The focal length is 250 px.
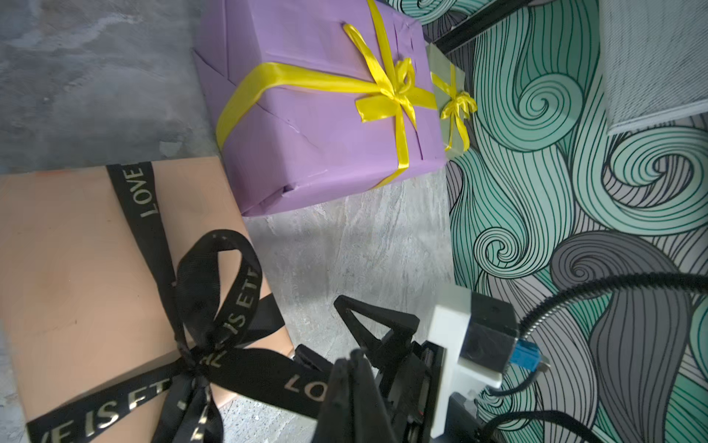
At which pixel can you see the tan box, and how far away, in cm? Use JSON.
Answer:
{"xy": [76, 268], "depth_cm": 14.9}

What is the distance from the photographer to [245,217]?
0.925 ft

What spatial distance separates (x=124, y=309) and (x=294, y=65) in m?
0.194

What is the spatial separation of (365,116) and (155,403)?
24.5 cm

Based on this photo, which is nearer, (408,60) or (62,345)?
(62,345)

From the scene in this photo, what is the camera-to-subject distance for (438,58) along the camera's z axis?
1.623 feet

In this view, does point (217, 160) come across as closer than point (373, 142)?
Yes

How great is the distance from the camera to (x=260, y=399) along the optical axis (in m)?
0.124

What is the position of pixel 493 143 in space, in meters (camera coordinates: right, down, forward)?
(0.353, -0.189, 0.602)

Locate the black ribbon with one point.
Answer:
(218, 291)

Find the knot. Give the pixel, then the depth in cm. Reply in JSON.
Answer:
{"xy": [194, 359], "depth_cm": 15.3}

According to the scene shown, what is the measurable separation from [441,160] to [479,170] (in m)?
0.382

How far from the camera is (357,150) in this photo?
21.9cm

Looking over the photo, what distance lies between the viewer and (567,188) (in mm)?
513

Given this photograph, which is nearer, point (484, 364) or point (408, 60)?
point (484, 364)

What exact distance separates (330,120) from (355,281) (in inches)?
9.66

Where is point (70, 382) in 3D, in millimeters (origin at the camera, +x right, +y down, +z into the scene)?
(-159, 83, 140)

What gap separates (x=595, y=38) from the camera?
1.525 feet

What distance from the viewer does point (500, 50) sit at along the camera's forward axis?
0.578 metres

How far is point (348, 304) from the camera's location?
254 millimetres
